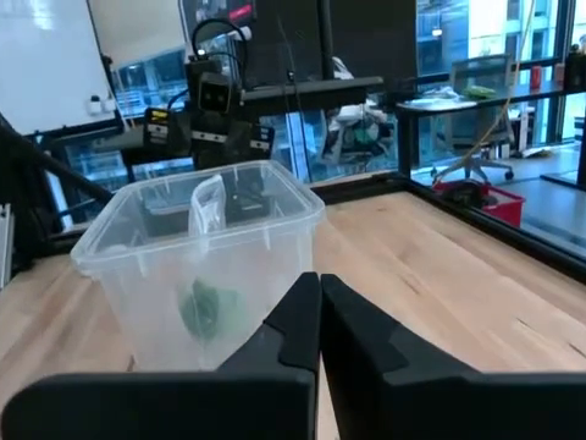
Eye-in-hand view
As far as I can tell, pixel <529, 368> is 32 cm from the camera.
In this image, the depth of pixel <537, 202> is roughly 288 cm.
distance from pixel <537, 202> to pixel <501, 386> is roughly 334 cm
In the comparison between pixel <47, 373> and pixel <508, 185>, the closer to the camera is pixel <47, 373>.
The distance from the camera to pixel <501, 386> is 4 cm.
